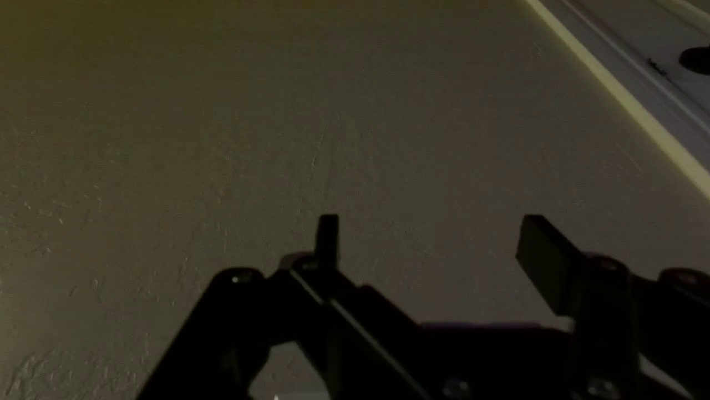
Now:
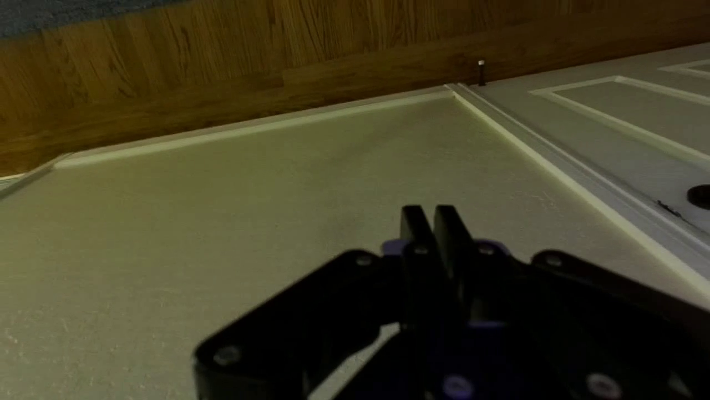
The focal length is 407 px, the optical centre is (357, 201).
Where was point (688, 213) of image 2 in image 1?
[675, 73]
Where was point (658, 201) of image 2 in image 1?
[648, 59]
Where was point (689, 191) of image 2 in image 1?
[683, 52]
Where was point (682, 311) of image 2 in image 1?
on the gripper
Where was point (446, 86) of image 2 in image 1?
out of view
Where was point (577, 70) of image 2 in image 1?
out of view
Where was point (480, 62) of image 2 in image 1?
out of view
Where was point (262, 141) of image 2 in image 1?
out of view
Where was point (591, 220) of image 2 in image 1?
[575, 72]
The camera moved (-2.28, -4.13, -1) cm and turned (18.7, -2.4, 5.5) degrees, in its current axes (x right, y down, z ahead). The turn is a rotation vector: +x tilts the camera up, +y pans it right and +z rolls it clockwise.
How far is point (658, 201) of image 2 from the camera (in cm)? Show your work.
Same point in image 1: (648, 59)
Lens distortion: small
Corrected for the turn = (648, 59) rotated by (-18.7, 2.4, -5.5) degrees = (645, 169)
Parallax in y = 169 - 201 = -32 px
Pixels from centre = 169 - 201 = -32 px
Depth = (focal length * move down - pixels from centre * move ahead) / parallax = (407 * (-4.13) - (-32) * (-1)) / (-32) = (-1680.91 - 32) / (-32) = -1712.91 / (-32) = 53.5 cm
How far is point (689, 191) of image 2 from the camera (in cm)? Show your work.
Same point in image 1: (683, 52)
Lens distortion: small
Corrected for the turn = (683, 52) rotated by (-18.7, 2.4, -5.5) degrees = (677, 159)
Parallax in y = 159 - 191 = -32 px
Pixels from centre = 159 - 201 = -42 px
Depth = (focal length * move down - pixels from centre * move ahead) / parallax = (407 * (-4.13) - (-42) * (-1)) / (-32) = (-1680.91 - 42) / (-32) = -1722.91 / (-32) = 53.8 cm
